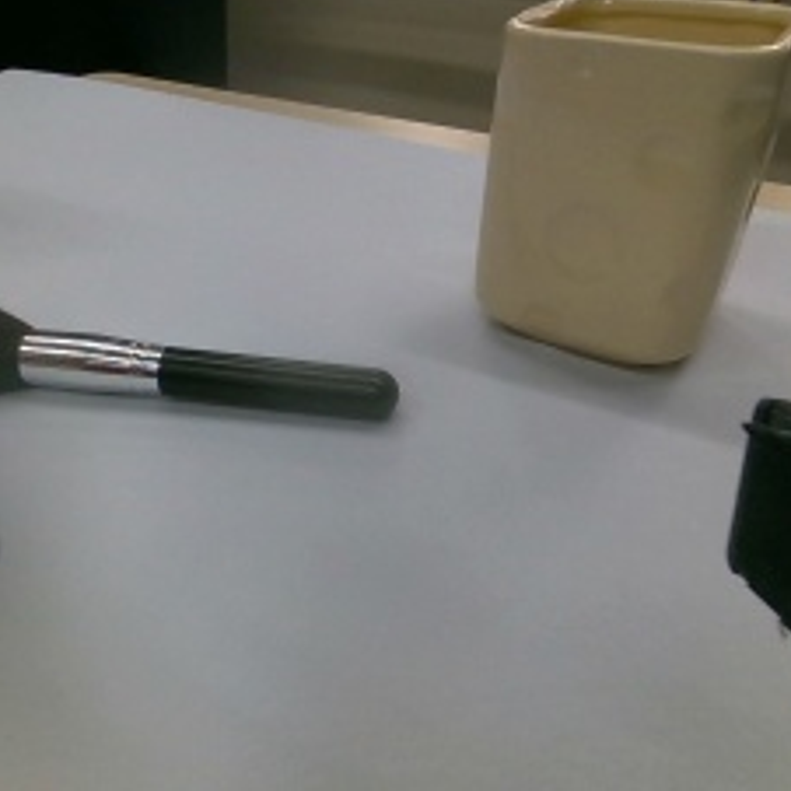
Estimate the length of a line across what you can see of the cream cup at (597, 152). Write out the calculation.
True size ≈ 8.2 cm
Edges: (495, 121), (753, 200)
Apparent size = √((753 − 495)² + (200 − 121)²) = 270 px
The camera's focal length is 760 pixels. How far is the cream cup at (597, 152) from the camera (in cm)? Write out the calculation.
Distance from the camera = focal length × true size / apparent size = 760 × 8.2 / 270 = 23.1 cm
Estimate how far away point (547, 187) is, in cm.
24.7
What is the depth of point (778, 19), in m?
0.250
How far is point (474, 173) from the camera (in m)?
0.431
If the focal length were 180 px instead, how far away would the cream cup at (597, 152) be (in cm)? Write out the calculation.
Distance from the camera = focal length × true size / apparent size = 180 × 8.2 / 270 = 5.5 cm
